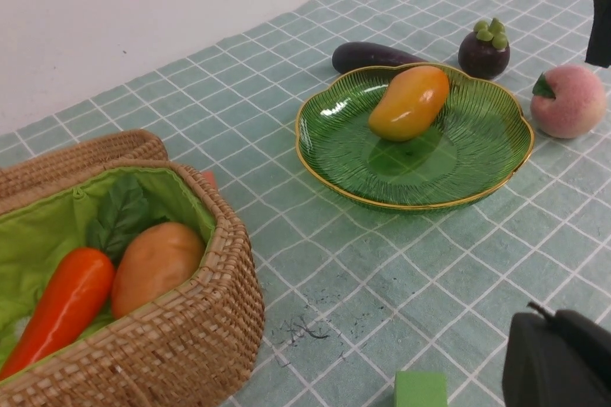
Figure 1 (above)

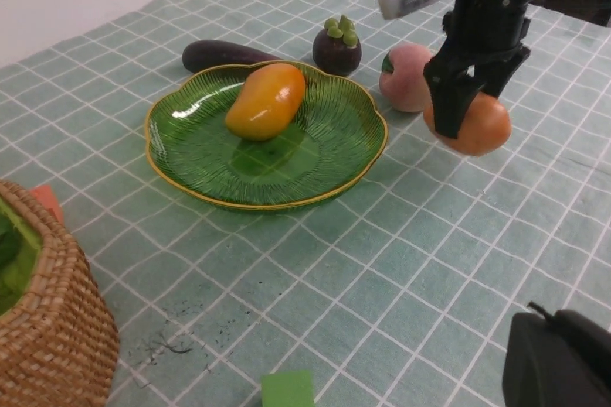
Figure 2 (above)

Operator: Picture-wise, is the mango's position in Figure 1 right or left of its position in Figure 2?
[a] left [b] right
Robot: [b]
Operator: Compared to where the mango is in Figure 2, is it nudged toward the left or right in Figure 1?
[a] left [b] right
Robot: [b]
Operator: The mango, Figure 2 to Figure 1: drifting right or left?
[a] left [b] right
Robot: [b]
